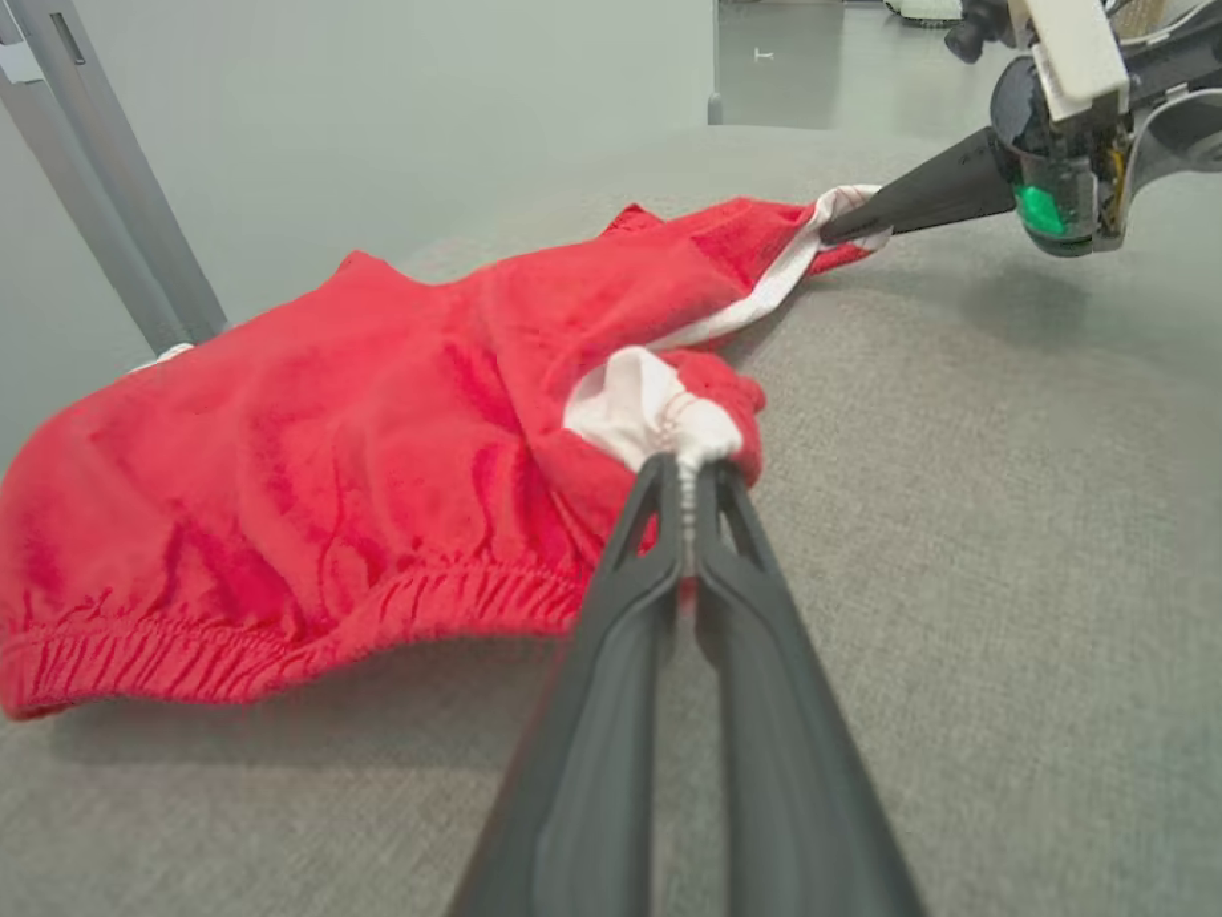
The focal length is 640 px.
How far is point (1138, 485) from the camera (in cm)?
22.6
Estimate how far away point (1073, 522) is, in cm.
20.8
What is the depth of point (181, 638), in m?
0.142
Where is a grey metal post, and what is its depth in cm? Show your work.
Position in the image: (83, 168)
Opposite edges: (45, 174), (130, 128)
Size in the image = √((130 - 45)² + (174 - 128)²) = 97 px
Real size ≈ 6.9 cm
Distance from the camera = focal length · real size / size in the image = 640 · 6.9 / 97 = 45.5 cm
